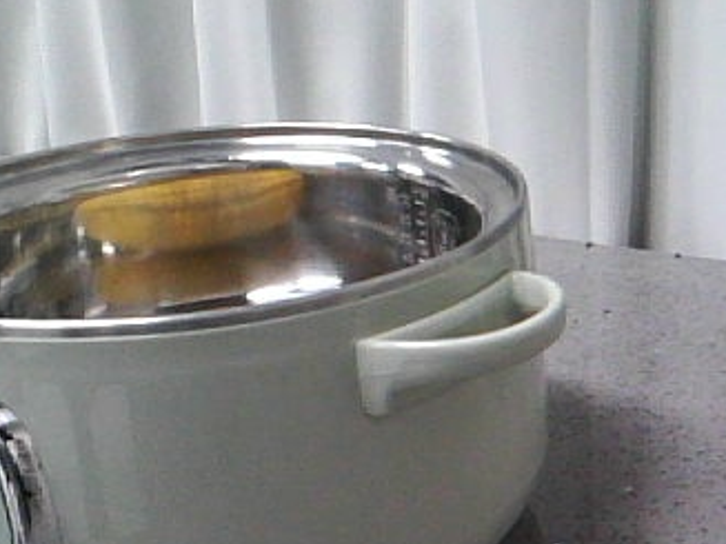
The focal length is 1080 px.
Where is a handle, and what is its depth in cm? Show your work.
Pixel: (456, 336)
Edges: (359, 386), (562, 296)
Size in pixels = √((562 - 359)² + (386 - 296)²) = 222 px
Actual size ≈ 6.6 cm
Distance from the camera = focal length · actual size / size in pixels = 1080 · 6.6 / 222 = 32.1 cm
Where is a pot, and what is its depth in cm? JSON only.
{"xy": [189, 403], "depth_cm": 30.5}
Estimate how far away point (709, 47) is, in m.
0.662
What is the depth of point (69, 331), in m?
0.299
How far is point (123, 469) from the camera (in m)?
0.312
